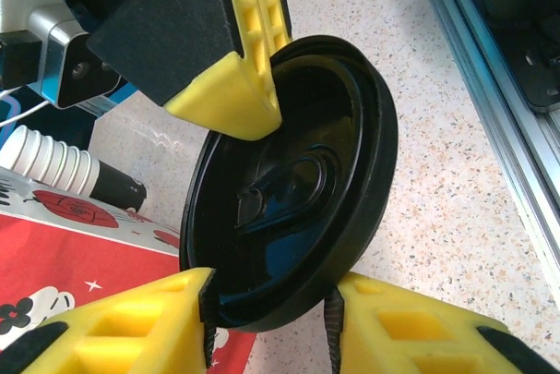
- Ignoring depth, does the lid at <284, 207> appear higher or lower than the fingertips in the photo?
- Higher.
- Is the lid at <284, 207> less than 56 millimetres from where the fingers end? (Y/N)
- Y.
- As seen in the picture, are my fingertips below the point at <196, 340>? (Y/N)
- N.
